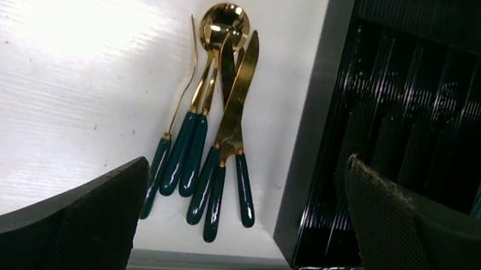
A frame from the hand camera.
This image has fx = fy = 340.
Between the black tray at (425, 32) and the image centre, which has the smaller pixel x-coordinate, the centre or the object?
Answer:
the centre
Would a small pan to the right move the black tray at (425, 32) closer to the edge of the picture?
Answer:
no
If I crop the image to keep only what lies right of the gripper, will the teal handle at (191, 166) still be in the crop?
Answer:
no
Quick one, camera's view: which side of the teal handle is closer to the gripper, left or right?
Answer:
right
